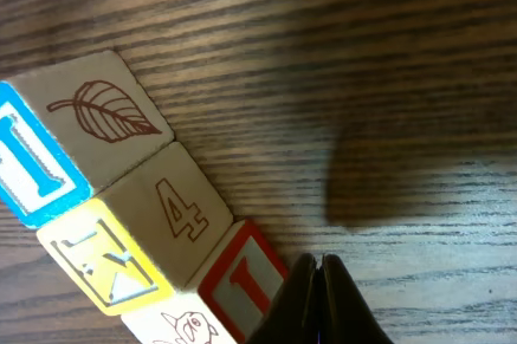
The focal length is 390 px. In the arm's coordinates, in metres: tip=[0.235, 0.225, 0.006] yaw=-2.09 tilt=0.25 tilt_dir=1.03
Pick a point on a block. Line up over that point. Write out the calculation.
Block: at (64, 125)
Where the gripper would land: (331, 234)
Gap right in the image: about -0.055 m
Gap up in the image: about 0.038 m
Image right, in the arm's axes = (cos(yaw), sin(yaw)) = (cos(-2.09), sin(-2.09)) = (-0.496, -0.868)
Image up, in the arm's axes = (-sin(yaw), cos(yaw)) = (0.868, -0.496)
Move = gap right * image right + gap up * image up = -0.055 * (-0.496, -0.868) + 0.038 * (0.868, -0.496) = (0.060, 0.029) m
New position = tip + move = (0.235, 0.225) + (0.060, 0.029) = (0.295, 0.254) m
Distance to move = sqrt(0.060^2 + 0.029^2) = 0.067 m
Lined up before moving (within 0.02 m)? 0.067 >= 0.02, so no
